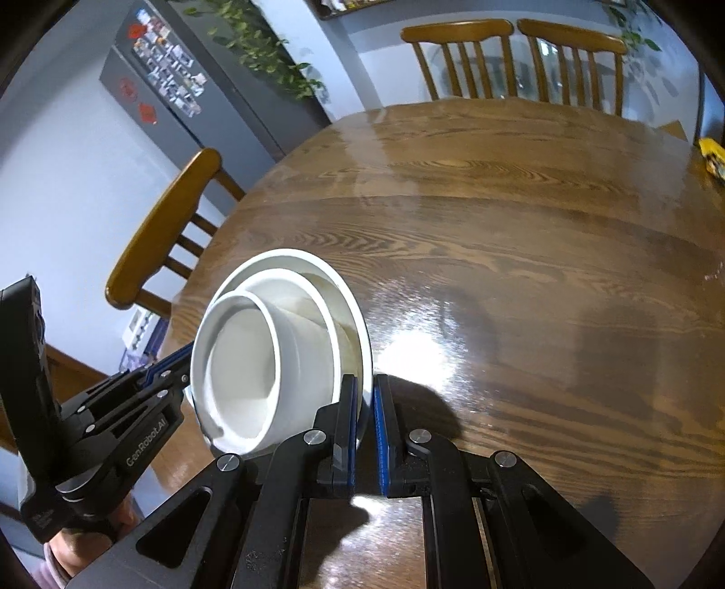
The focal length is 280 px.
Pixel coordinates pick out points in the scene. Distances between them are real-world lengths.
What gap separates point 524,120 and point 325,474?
51.5 centimetres

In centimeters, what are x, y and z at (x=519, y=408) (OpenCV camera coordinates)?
(11.8, 7.3, 17.4)

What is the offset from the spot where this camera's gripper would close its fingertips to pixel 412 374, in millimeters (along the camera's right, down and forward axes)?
(42, 15, 93)

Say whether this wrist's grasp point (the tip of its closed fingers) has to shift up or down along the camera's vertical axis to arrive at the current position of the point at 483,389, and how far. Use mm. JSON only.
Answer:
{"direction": "down", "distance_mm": 24}

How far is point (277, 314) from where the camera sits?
0.121m

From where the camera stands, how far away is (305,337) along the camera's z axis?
124 millimetres

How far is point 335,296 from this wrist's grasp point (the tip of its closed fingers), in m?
0.045

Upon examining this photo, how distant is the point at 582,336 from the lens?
0.173 m

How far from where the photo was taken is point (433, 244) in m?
0.274

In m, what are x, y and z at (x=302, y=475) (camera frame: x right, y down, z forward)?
(-0.015, 0.043, 0.063)

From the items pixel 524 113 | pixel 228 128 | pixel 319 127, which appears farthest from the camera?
pixel 319 127

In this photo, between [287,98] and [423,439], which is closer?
[423,439]

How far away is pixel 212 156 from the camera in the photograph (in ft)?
1.732

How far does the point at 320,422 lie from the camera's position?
0.088 metres

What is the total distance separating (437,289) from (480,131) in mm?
297

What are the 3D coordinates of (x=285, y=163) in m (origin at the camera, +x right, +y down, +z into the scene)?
(-0.160, -0.319, 0.531)

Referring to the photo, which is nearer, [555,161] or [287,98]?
[555,161]

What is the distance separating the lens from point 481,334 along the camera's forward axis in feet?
0.698

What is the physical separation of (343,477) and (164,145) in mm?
1884

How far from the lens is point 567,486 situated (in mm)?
128

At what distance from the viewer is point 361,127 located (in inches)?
19.03

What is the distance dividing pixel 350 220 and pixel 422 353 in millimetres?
202

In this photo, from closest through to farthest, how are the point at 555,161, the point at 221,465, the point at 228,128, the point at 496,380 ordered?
the point at 221,465, the point at 496,380, the point at 555,161, the point at 228,128

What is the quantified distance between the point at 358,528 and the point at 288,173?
56.7 centimetres

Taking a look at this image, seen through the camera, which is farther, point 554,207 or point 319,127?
point 319,127

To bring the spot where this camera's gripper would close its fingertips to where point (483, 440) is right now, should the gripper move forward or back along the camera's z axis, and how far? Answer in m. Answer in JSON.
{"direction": "forward", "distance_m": 0.045}

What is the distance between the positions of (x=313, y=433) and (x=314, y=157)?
0.532 metres
